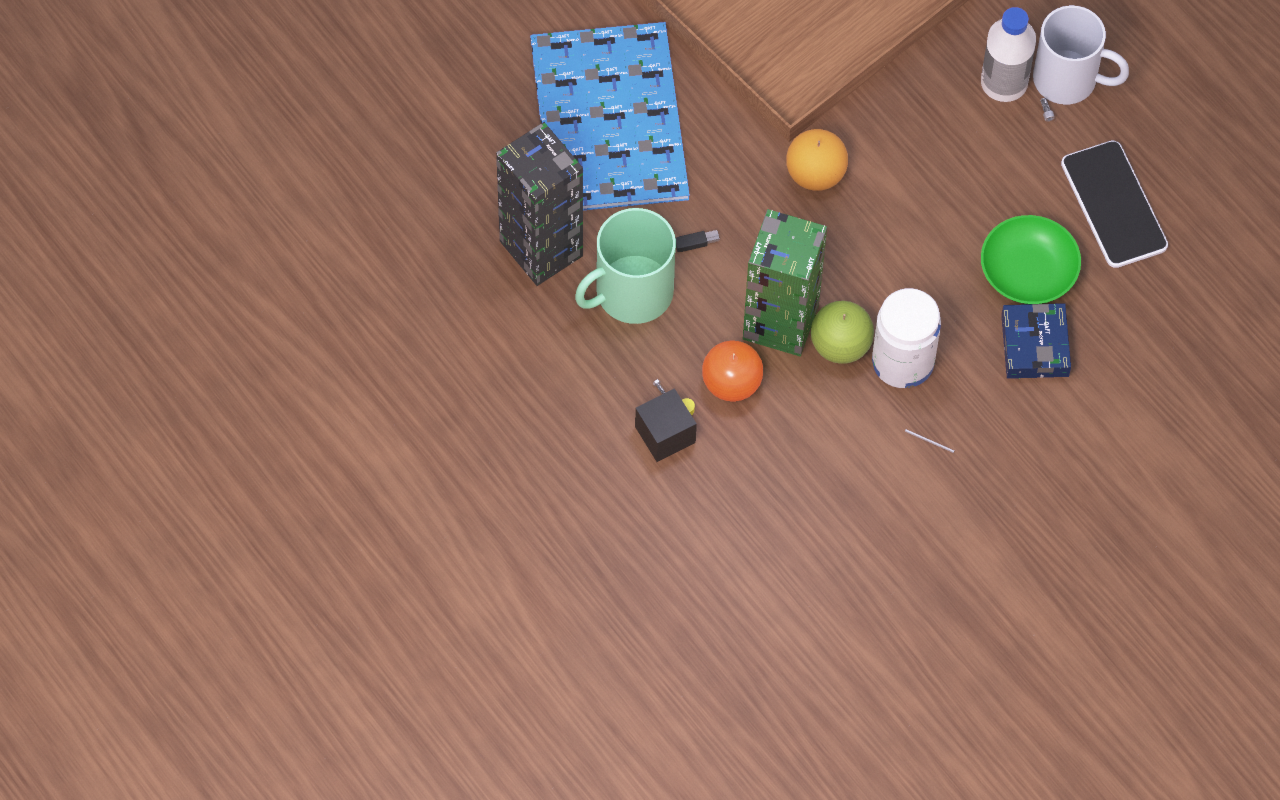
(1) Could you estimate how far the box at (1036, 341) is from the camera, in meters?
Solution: 4.86 m
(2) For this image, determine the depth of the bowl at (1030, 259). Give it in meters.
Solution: 4.94 m
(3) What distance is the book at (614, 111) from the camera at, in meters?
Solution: 5.01 m
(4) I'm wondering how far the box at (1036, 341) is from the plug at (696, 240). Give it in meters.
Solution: 0.41 m
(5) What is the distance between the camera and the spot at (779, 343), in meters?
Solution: 4.87 m
